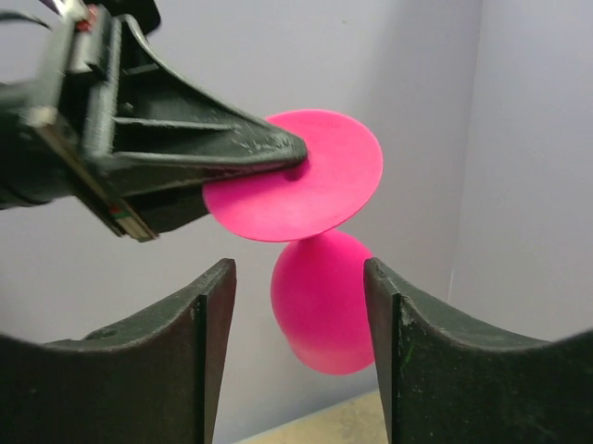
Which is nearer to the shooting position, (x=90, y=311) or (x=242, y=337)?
(x=90, y=311)

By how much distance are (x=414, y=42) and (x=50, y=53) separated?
0.623 metres

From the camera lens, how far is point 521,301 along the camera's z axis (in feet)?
2.248

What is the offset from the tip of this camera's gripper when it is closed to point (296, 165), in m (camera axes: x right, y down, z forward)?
(-0.001, -0.042, 0.005)

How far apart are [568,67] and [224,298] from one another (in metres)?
0.670

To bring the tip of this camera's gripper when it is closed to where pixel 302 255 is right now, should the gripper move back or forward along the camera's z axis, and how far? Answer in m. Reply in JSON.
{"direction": "forward", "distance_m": 0.052}

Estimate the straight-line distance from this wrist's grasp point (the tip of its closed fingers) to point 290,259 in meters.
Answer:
0.058

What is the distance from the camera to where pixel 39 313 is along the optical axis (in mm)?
496

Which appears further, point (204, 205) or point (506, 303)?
point (506, 303)

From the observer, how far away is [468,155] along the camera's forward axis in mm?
738

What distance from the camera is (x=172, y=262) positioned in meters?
0.553

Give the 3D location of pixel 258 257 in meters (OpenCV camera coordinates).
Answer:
(-0.073, 0.051, 0.607)

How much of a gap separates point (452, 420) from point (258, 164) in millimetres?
113

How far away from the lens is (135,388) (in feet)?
0.200

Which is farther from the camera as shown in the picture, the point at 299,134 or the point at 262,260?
the point at 262,260

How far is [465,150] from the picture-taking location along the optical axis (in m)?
0.738

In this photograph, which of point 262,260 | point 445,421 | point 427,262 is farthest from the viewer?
point 427,262

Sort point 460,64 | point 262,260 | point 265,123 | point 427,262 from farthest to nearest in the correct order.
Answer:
point 427,262 > point 460,64 > point 262,260 > point 265,123

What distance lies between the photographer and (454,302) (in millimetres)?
833

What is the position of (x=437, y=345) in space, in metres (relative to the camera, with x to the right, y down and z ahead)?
(0.026, 0.022, 0.069)

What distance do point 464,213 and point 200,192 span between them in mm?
723

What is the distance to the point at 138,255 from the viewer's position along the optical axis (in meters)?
0.530

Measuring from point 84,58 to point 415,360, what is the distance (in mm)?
173

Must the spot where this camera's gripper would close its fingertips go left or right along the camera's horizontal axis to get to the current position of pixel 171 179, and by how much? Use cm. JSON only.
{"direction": "left", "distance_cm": 5.2}

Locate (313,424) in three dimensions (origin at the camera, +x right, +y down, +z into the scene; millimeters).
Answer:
(20, 361, 661)

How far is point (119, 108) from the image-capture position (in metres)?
0.154

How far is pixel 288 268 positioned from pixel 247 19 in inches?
18.29
